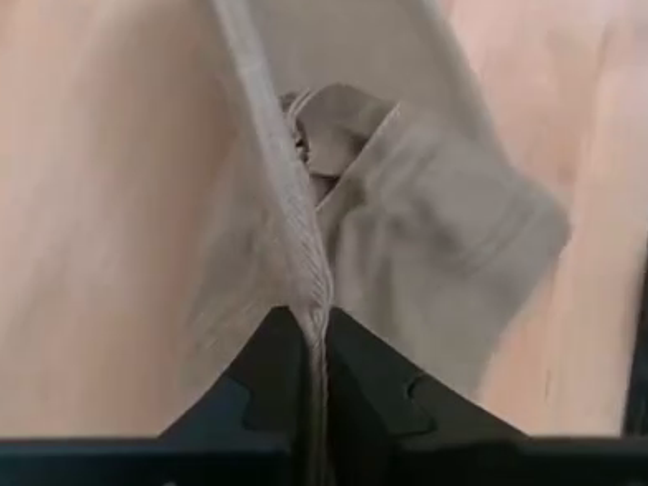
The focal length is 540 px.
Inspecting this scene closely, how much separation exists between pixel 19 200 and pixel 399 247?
0.137m

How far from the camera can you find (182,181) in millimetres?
193

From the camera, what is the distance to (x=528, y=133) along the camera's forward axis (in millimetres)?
276

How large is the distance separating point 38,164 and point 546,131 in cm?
23.6

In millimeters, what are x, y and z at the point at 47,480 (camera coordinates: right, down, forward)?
(-18, 15, 33)

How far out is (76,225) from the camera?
0.572 ft

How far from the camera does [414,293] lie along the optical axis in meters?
0.213

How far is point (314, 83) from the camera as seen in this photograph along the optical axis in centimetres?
21.0

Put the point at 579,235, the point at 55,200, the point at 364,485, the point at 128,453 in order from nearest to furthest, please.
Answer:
1. the point at 128,453
2. the point at 364,485
3. the point at 55,200
4. the point at 579,235

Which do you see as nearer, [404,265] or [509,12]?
[404,265]

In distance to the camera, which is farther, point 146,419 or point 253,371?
point 146,419

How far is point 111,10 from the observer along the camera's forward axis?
0.190 meters

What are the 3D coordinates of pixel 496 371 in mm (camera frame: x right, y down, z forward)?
(75, 57, 246)

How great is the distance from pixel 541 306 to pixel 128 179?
195mm

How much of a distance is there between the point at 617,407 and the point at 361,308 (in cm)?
15.6

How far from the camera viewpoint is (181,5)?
0.665 feet

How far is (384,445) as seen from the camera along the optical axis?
64 millimetres

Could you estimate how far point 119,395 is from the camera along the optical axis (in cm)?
17.3

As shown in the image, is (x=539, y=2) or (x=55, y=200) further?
(x=539, y=2)

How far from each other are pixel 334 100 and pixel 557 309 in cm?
14.9

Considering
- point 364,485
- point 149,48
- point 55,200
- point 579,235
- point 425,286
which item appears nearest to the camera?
point 364,485

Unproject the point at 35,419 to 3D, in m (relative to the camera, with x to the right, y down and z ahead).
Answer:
(-0.092, 0.056, 0.161)
